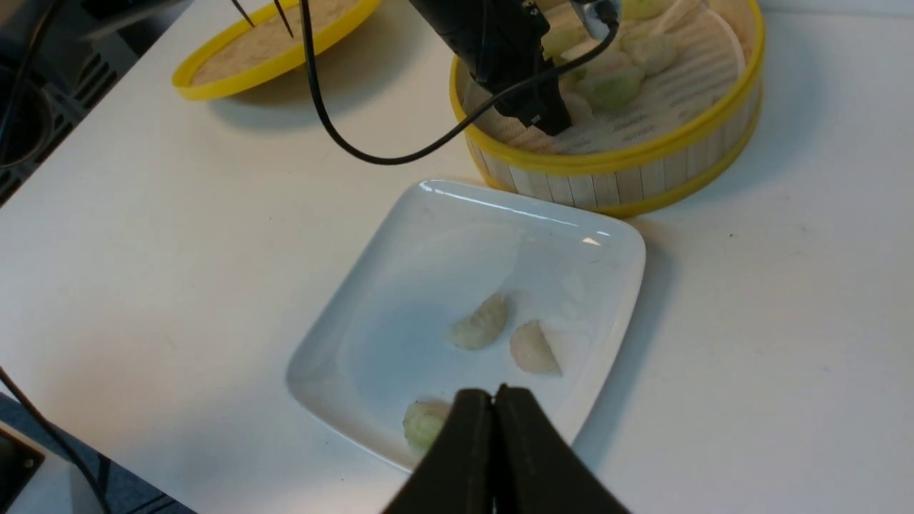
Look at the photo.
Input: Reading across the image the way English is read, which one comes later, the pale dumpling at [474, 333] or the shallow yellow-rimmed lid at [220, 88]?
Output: the pale dumpling
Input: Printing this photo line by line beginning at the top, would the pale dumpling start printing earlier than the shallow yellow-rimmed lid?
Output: no
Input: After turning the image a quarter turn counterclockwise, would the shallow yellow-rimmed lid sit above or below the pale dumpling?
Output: below
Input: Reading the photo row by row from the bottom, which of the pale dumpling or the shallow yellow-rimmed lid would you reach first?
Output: the pale dumpling
